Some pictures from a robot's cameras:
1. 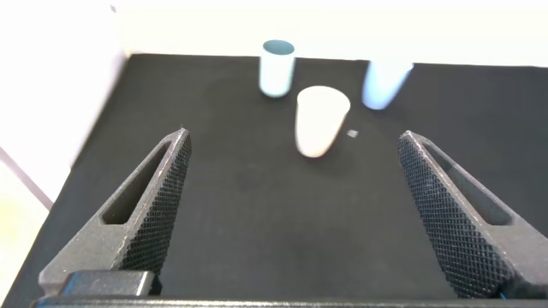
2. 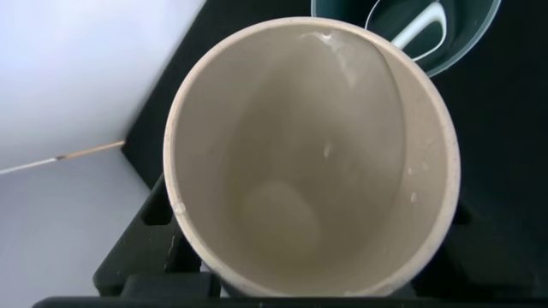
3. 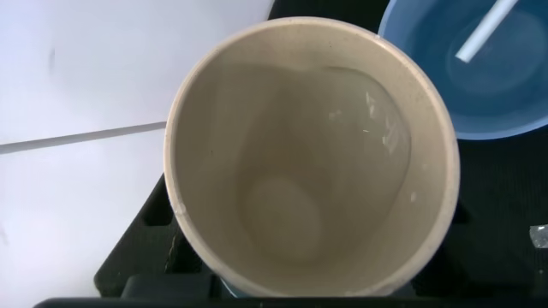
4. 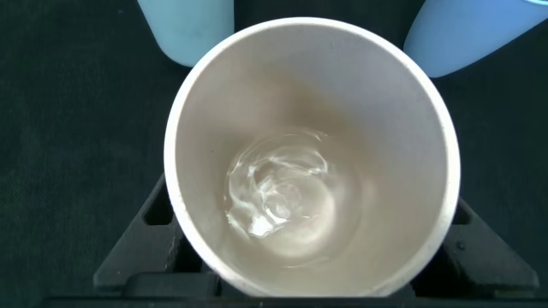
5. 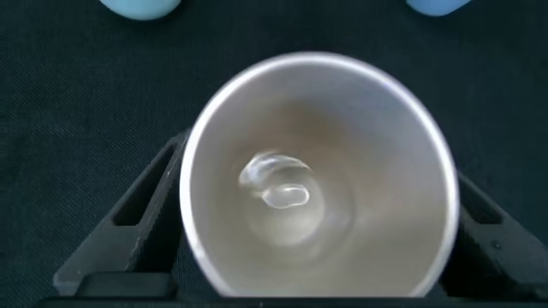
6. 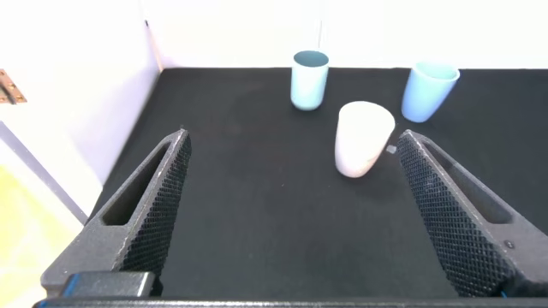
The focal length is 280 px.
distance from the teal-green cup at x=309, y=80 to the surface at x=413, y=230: 303 mm
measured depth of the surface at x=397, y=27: 622 mm
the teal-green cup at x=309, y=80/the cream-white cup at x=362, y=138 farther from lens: The teal-green cup
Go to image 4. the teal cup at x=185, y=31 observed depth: 201 mm
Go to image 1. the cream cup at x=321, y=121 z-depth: 411 mm
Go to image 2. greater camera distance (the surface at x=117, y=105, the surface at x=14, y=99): The surface at x=117, y=105
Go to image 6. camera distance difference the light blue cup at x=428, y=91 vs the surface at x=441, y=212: 383 mm
